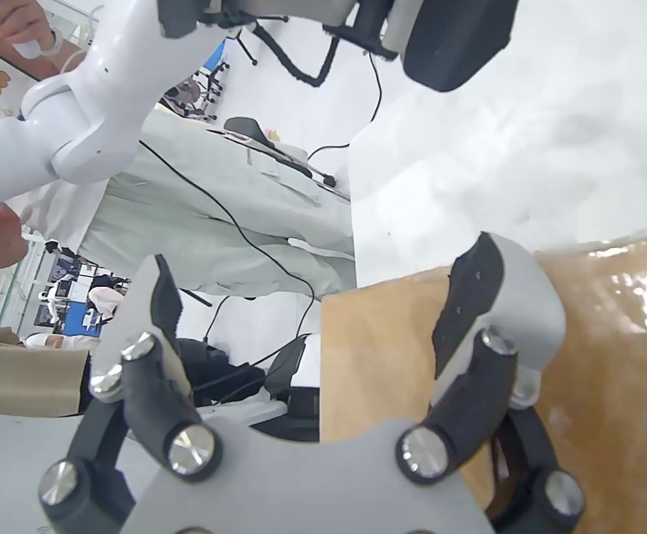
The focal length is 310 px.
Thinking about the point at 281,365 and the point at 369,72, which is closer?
the point at 281,365

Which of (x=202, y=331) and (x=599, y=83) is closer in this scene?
(x=599, y=83)

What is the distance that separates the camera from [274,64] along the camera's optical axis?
2.25m

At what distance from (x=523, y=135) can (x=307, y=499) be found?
1.126 feet

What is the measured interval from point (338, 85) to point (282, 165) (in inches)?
45.76

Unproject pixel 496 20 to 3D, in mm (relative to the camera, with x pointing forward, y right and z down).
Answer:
(113, 73, -103)

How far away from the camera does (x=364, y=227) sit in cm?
43.6

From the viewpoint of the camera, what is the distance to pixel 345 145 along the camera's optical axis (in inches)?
57.10

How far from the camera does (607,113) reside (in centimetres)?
22.5

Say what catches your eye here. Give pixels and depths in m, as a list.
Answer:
- closed brown cardboard box [638, 375]: 0.089 m

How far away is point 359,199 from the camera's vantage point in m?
0.45

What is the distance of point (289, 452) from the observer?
6.1cm

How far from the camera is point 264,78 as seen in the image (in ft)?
7.74

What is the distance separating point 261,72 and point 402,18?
2.84m

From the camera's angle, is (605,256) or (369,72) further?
(369,72)

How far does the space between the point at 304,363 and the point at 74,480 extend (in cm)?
85.1

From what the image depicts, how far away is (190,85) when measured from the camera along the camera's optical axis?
299.7cm

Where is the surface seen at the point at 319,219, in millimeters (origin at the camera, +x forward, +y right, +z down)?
(728, -14, -115)
